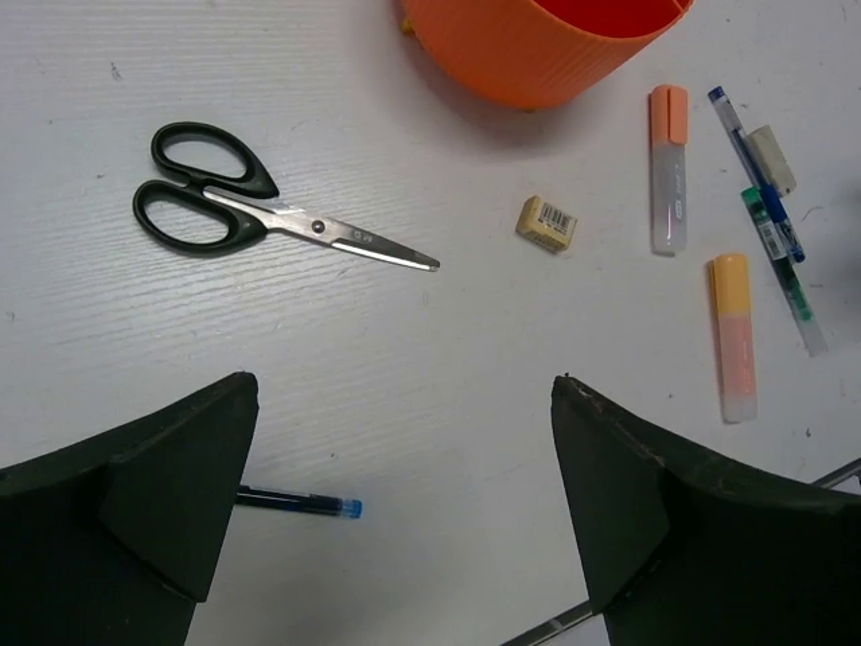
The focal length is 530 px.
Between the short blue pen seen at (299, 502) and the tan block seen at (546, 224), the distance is 0.210 meters.
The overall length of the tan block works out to 0.036 meters.
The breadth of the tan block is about 0.025 meters.
